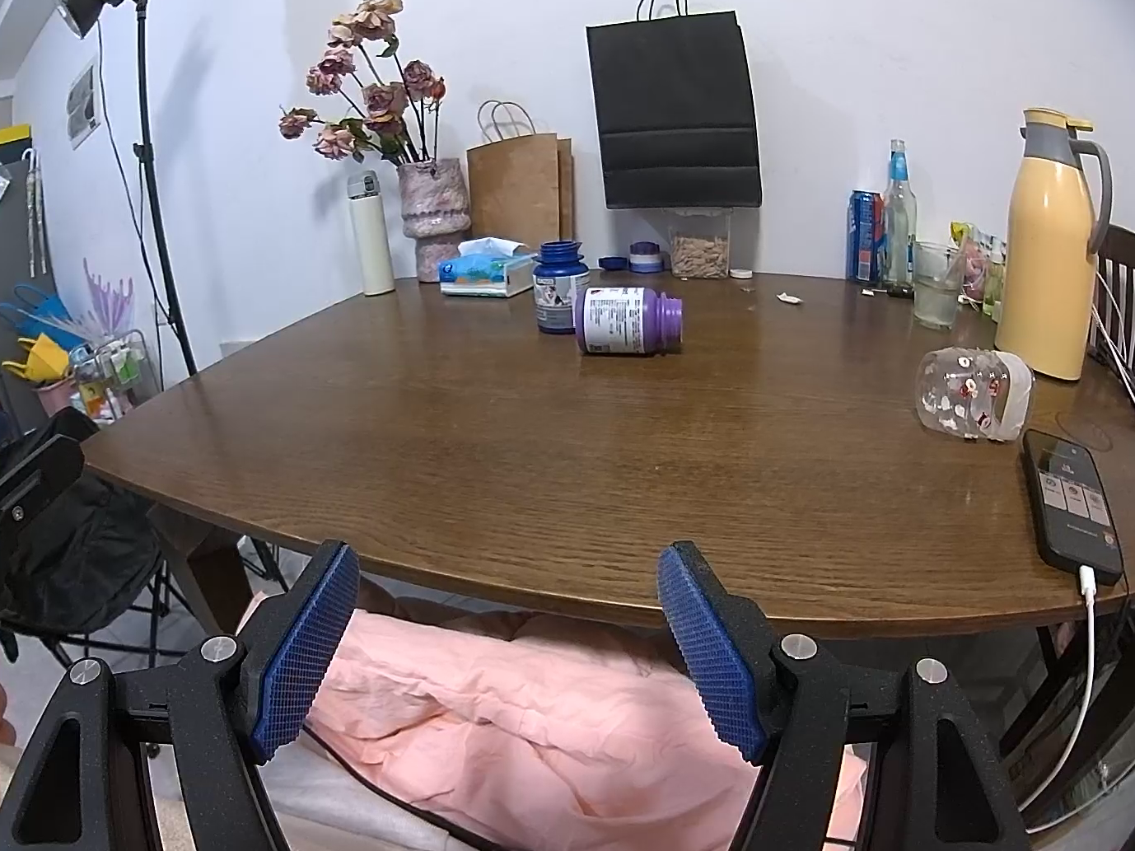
toward the cup, the camera-relative depth direction for the brown bag located at (523,175): closer
Considering only the image's vertical axis, the way the brown bag located at (523,175) lies from the purple bottle located at (614,317) is up.
Taking the cup as reference, the blue bottle located at (559,265) appears on the left side in the photo.
from the camera's view, the purple bottle located at (614,317) is, relative to the cup, on the left.
Moving the cup over to the brown bag located at (523,175) requires a horizontal shift in the frame to the left.
In terms of distance from the viewer, the purple bottle located at (614,317) is, compared with the brown bag located at (523,175), closer.
the blue bottle located at (559,265) is the destination; in depth from the camera, the brown bag located at (523,175) goes closer
